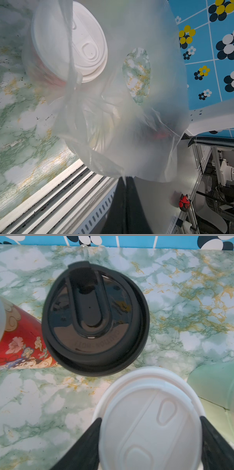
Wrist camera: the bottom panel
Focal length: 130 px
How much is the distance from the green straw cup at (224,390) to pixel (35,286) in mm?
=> around 397 mm
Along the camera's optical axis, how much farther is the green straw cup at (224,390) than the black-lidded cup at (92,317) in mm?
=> around 26 mm
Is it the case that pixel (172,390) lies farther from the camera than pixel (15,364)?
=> no
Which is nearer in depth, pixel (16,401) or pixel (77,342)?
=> pixel (77,342)
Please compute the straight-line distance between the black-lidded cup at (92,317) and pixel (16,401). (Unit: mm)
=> around 275 mm
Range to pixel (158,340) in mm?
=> around 268 mm
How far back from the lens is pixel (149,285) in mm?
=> around 291 mm
